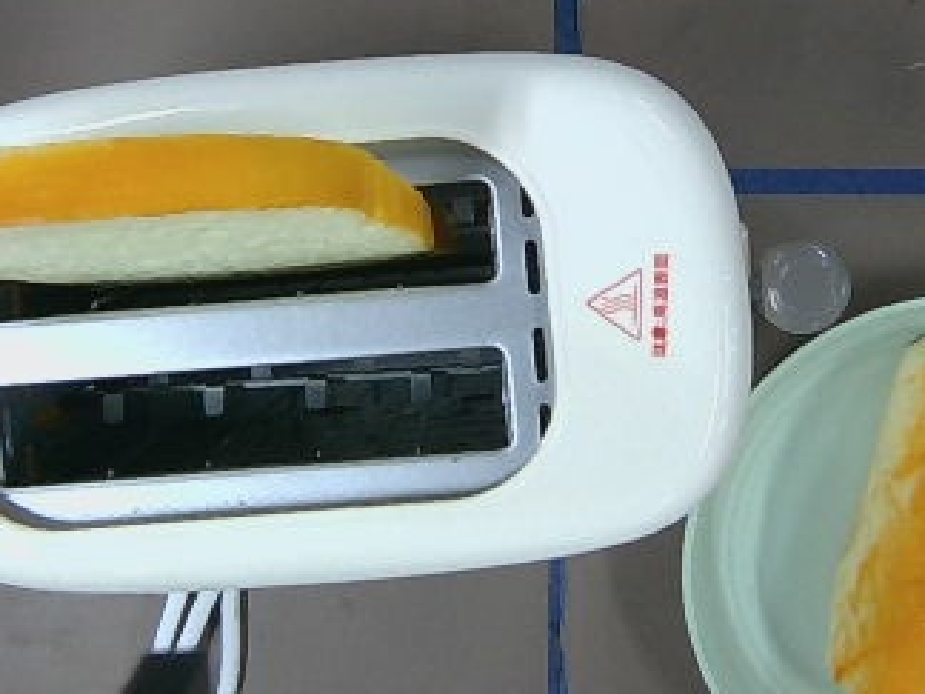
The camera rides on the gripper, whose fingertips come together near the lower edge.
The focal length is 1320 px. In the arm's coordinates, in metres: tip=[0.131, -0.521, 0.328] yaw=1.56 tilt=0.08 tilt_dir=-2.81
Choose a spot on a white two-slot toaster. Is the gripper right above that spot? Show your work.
White two-slot toaster: at (518, 392)
Spot straight below the gripper: (578, 416)
Error right in the picture ≈ -0.015 m
Error up in the picture ≈ 0.006 m
Picture right, in the arm's axes = (cos(yaw), sin(yaw)) = (cos(1.56), sin(1.56)) = (0.011, 1.000)
Picture up, in the arm's axes = (-sin(yaw), cos(yaw)) = (-1.000, 0.011)
Move = error right · picture right + error up · picture up = -0.015 · (0.011, 1.000) + 0.006 · (-1.000, 0.011) = (-0.006, -0.015) m
New position = tip + move = (0.131, -0.521) + (-0.006, -0.015) = (0.125, -0.536) m
Distance to move = √((-0.006)² + (-0.015)²) = 0.016 m
Lined up (within 0.02 m)? 0.016 < 0.02, so yes
